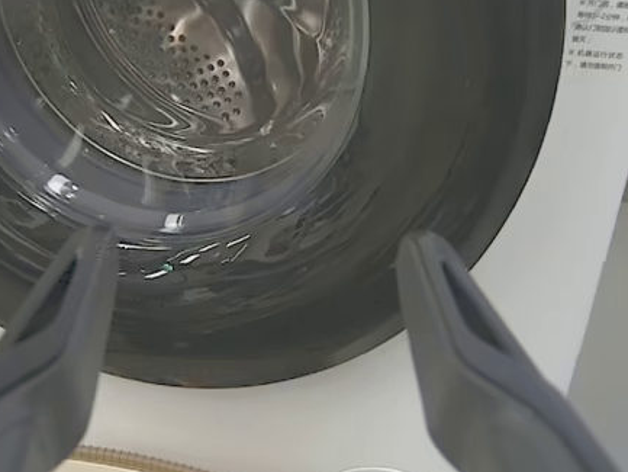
- Report the depth value at point (129, 145).
Options: 823 mm | 492 mm | 1376 mm
- 492 mm
- So how far away from us is point (398, 21) in this picture?
Options: 356 mm | 239 mm
- 356 mm
- Point (206, 279) or point (485, 193), which one's closer?
Options: point (206, 279) | point (485, 193)
- point (485, 193)
- Does point (598, 389) lie beyond 2000 mm of the camera?
Options: Yes | No
- No
